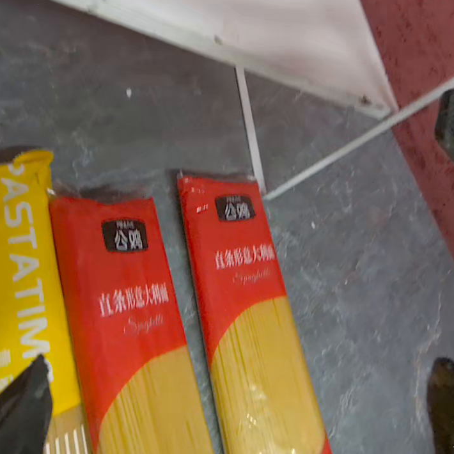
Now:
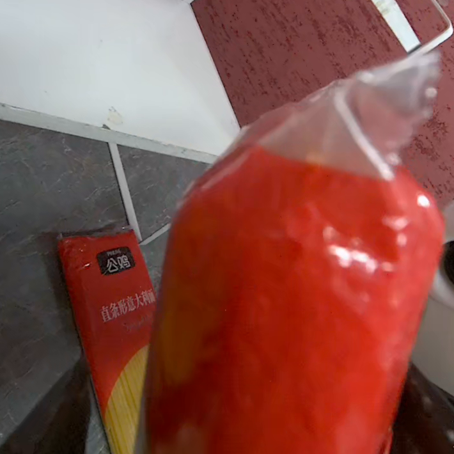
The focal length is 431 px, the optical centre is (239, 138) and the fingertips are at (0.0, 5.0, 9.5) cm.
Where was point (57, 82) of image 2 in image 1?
out of view
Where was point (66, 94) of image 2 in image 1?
[180, 6]
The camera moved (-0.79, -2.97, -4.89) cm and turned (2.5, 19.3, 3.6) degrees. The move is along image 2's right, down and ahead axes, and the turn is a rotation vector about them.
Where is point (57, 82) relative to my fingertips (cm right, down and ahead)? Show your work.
Same point in image 1: out of view, so can't triangulate
Estimated depth ≈ 25.1 cm
Right of the camera ≈ -10.6 cm
Down from the camera ≈ -3.1 cm
Offset = (right, down, depth) - fingertips = (-10.6, -3.1, 25.1) - (0.0, 5.0, 9.5) = (-10.6, -8.1, 15.6) cm
If I closed now, would that point be between the fingertips? no
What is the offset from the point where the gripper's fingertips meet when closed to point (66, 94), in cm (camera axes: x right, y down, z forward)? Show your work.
Same point in image 1: (180, 6)
Lens distortion: small
Without the rotation = (180, 6) rotated by (-2.5, -19.3, -3.6) degrees = (12, 22)
Disparity in y = 22 - 94 = -72 px
Pixels from centre = 22 - 138 = -116 px
Depth = (focal length × move down - pixels from centre × move ahead) / disparity = (431 × (-2.97) - (-116) × (-4.89)) / (-72) = (-1280.07 - 567.24) / (-72) = -1847.31 / (-72) = 25.7 cm
Right of the camera = (x - centre x) × depth / focal length = (66 - 239) × 25.7 / 431 = -10.3 cm
Down from the camera = (y - centre y) × depth / focal length = (94 - 138) × 25.7 / 431 = -2.6 cm
Offset = (right, down, depth) - fingertips = (-10.3, -2.6, 25.7) - (0.0, 5.0, 9.5) = (-10.3, -7.6, 16.2) cm
If I closed now, would that point be between the fingertips? no
